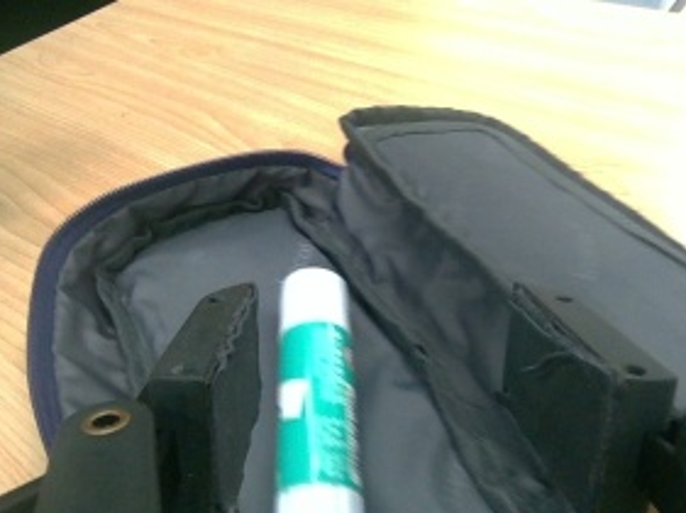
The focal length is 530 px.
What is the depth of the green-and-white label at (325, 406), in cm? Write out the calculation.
Real span ≈ 2.3 cm
Opposite edges: (279, 406), (352, 406)
Span in the image = 352 − 279 = 73 px
Distance from the camera = focal length × real span / span in the image = 530 × 2.3 / 73 = 16.7 cm
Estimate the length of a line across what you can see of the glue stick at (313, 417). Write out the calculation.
Real span ≈ 2.3 cm
Opposite edges: (279, 417), (355, 417)
Span in the image = 355 − 279 = 76 px
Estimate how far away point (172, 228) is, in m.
0.247
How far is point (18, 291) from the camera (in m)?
0.249
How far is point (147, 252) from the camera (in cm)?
23.9
